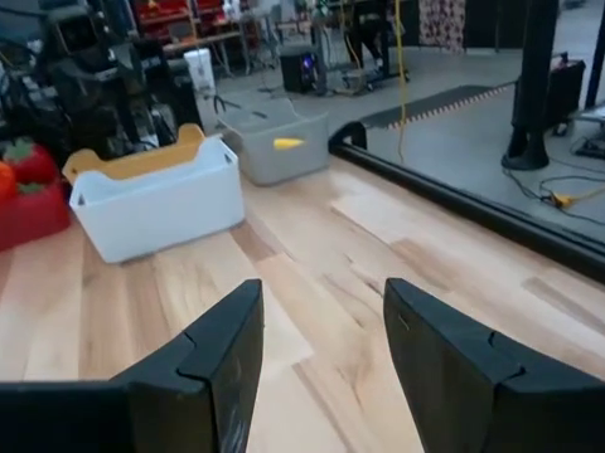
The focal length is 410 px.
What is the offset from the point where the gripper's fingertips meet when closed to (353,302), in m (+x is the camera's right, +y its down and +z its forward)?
(0.037, 0.046, 0.243)

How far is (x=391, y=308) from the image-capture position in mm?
100

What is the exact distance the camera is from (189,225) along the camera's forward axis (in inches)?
19.04

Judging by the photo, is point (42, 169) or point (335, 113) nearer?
point (42, 169)

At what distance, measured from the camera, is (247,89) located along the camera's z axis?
203.84 inches

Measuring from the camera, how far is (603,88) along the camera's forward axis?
3.193m

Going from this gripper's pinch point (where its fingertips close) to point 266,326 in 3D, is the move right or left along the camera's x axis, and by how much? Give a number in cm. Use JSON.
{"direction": "left", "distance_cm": 3.6}

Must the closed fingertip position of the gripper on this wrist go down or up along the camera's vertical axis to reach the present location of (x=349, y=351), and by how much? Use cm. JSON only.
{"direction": "down", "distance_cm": 7.4}

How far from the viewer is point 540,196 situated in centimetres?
219.9

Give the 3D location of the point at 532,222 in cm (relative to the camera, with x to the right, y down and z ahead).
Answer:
(21.7, -0.4, 39.4)

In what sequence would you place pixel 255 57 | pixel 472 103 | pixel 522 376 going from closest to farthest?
pixel 522 376 → pixel 472 103 → pixel 255 57

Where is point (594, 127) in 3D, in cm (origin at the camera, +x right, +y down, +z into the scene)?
(201.4, -68.4, 289.4)

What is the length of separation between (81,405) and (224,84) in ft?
18.318

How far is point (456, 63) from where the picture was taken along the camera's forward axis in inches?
215.08

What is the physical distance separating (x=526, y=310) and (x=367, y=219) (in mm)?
200

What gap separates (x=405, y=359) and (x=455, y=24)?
21.889 feet

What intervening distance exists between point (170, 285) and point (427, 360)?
369 mm

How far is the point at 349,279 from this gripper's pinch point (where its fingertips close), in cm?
27.5

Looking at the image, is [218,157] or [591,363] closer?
[591,363]

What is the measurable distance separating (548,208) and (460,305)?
2.073m

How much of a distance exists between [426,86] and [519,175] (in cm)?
266.4

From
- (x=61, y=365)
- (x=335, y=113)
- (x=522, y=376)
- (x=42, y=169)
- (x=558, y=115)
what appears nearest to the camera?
(x=522, y=376)

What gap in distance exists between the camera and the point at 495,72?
189.44 inches

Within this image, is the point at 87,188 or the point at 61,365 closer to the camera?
the point at 61,365

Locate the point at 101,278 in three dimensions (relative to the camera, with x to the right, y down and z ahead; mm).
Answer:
(-223, 58, 440)

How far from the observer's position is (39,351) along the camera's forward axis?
1.137 ft

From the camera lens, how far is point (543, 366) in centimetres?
6.3
